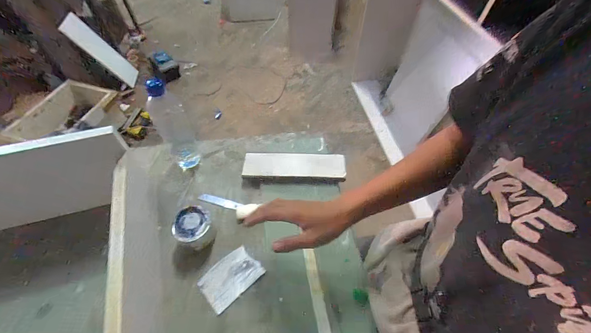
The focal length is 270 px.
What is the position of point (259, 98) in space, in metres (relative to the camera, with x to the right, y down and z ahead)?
(-0.274, -0.519, 2.055)

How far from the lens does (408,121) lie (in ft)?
6.327

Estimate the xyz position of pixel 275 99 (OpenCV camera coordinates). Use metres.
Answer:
(-0.152, -0.509, 2.048)

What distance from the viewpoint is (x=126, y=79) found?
81.34 inches

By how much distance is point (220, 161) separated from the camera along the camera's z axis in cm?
67.9

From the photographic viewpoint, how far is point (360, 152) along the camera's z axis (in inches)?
76.25

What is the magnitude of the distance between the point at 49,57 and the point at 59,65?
64mm

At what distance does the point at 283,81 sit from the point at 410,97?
3.138 ft

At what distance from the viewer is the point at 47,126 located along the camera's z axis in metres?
1.695

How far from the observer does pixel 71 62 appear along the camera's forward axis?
1840 mm

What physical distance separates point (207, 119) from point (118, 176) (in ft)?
5.015

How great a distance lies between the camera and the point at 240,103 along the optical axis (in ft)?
6.459

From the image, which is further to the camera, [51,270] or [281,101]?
[281,101]

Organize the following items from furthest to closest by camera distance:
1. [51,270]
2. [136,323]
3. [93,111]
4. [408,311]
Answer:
[93,111] > [51,270] > [136,323] > [408,311]

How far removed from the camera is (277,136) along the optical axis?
0.722m

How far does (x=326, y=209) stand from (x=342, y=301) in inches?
7.72

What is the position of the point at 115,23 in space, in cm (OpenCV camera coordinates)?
(-147.9, -117.7, 220.6)

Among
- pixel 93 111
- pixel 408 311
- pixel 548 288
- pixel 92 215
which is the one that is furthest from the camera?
pixel 93 111

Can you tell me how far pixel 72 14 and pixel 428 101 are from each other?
2.523 metres

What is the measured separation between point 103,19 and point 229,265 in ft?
8.169

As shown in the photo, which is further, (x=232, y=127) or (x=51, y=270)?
(x=232, y=127)

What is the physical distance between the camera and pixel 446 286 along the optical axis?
0.293m

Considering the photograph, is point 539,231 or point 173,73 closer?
point 539,231
